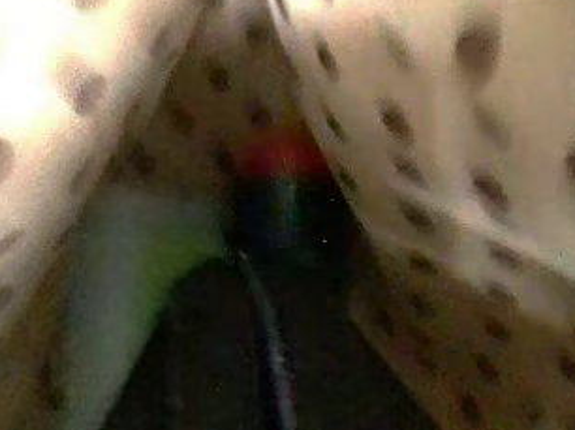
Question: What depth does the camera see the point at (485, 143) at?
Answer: 7.0 centimetres

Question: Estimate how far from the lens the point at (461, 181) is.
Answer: 7.8 centimetres

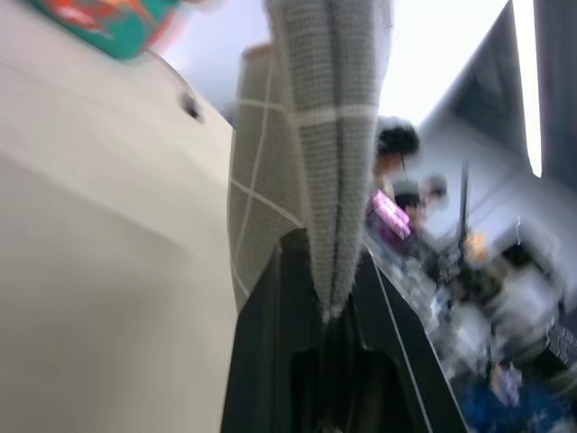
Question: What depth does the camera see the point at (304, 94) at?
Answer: 6.3 centimetres

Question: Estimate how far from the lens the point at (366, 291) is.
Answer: 6.4 centimetres

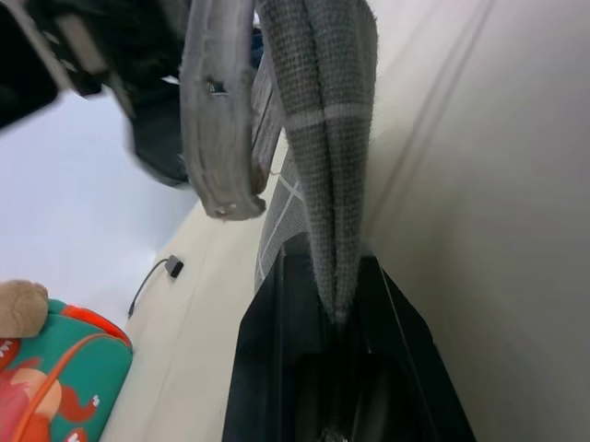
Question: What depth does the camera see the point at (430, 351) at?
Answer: 5.9 centimetres

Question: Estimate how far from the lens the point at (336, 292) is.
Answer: 6.2 centimetres

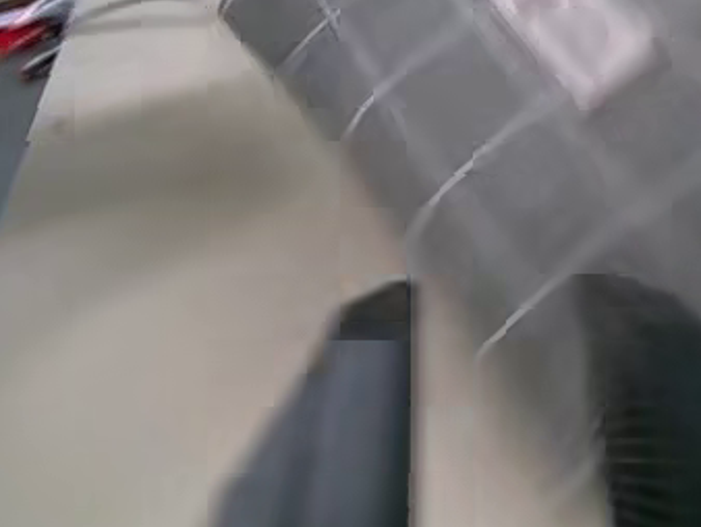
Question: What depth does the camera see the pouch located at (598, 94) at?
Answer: 21.1 centimetres

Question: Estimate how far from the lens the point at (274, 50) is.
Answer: 26.7 centimetres

